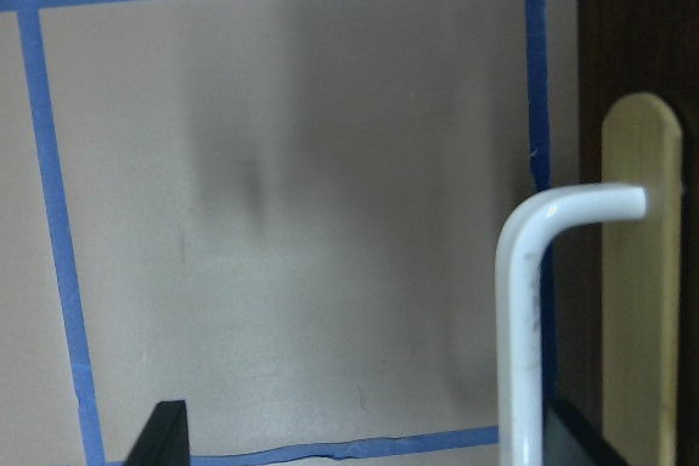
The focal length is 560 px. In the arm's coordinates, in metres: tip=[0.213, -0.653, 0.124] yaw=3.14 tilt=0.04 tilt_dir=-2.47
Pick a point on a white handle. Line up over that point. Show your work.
White handle: pixel (524, 341)
Going straight down, the gripper lands at: (331, 298)
Error right in the picture ≈ 0.053 m
Error up in the picture ≈ 0.014 m, after correcting for the viewing angle (in raw pixels, the point is below the landing spot)
Picture right, in the arm's axes = (cos(yaw), sin(yaw)) = (cos(3.14), sin(3.14)) = (-1.000, 0.002)
Picture up, in the arm's axes = (-sin(yaw), cos(yaw)) = (-0.002, -1.000)
Move = error right × picture right + error up × picture up = 0.053 × (-1.000, 0.002) + 0.014 × (-0.002, -1.000) = (-0.053, -0.014) m
Goal = tip + move = (0.213, -0.653) + (-0.053, -0.014) = (0.160, -0.667) m
Length of the move = √((-0.053)² + (-0.014)²) = 0.055 m
Lined up to begin with (within 0.02 m)? 0.055 ≥ 0.02, so no
